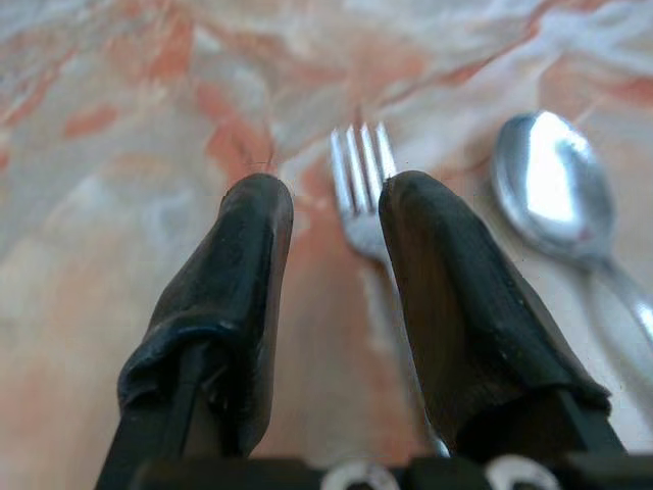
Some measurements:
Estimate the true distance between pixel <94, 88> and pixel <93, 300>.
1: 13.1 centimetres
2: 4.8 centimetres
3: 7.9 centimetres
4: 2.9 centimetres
1
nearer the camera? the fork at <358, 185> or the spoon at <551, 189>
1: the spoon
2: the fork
1
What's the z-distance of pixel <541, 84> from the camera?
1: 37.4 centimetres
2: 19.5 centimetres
2
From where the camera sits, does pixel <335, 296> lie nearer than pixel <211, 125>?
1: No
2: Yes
2
